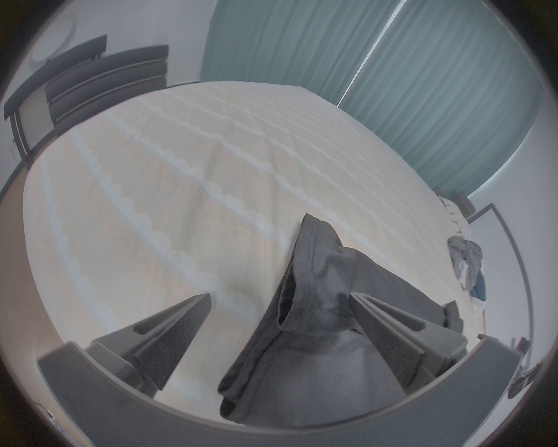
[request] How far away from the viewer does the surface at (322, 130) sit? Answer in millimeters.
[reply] The depth of the surface at (322, 130) is 397 millimeters.
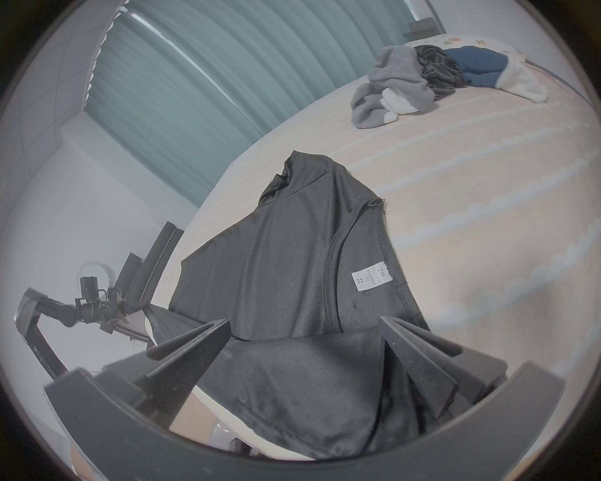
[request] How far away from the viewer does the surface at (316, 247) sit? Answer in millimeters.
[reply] The depth of the surface at (316, 247) is 187 millimeters.
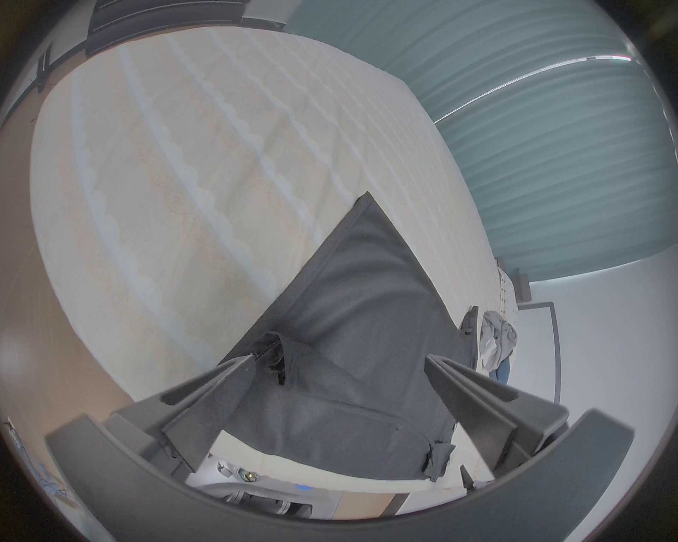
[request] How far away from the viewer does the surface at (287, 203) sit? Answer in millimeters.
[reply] The depth of the surface at (287, 203) is 176 millimeters.
